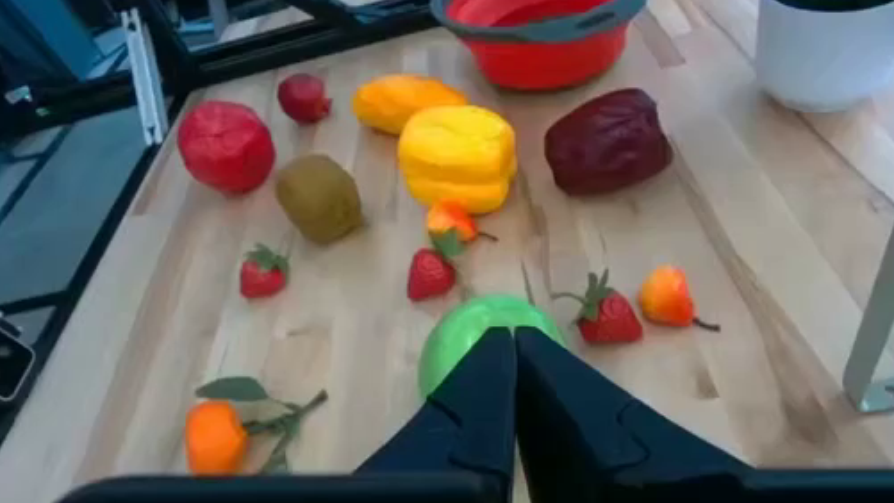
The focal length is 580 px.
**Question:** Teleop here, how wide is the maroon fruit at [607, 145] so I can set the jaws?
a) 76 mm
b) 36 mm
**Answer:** a

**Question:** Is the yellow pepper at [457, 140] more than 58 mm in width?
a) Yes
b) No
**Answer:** a

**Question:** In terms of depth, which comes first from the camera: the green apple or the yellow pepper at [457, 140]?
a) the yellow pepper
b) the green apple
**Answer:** b

